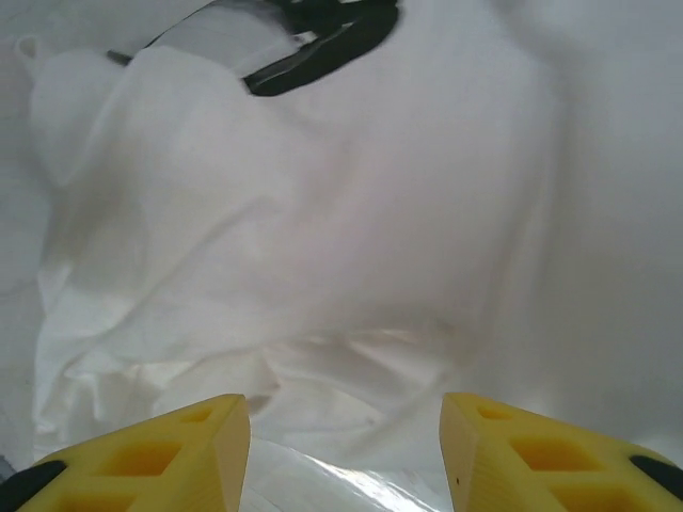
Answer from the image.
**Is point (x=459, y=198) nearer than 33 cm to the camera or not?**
yep

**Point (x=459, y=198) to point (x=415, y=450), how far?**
about 10.8 cm

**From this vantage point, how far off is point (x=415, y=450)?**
about 18.0 cm

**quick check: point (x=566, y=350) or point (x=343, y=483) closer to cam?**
point (x=566, y=350)

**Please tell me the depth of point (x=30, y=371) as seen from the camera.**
about 28.6 cm

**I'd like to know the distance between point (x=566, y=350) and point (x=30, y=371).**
about 32.7 cm

